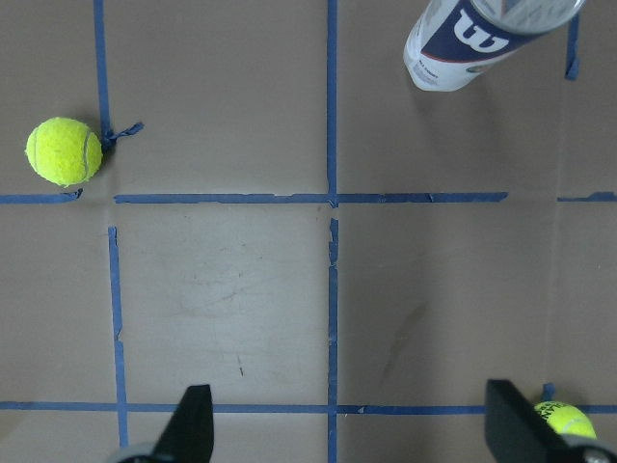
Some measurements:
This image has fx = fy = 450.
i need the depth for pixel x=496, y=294 Approximately 48.9 centimetres
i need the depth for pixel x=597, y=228 Approximately 47.7 centimetres
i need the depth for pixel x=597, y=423 Approximately 50.3 centimetres
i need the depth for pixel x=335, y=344 Approximately 49.9 centimetres
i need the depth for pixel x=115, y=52 Approximately 46.4 centimetres
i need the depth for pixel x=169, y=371 Approximately 50.8 centimetres
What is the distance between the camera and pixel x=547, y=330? Approximately 49.3 centimetres
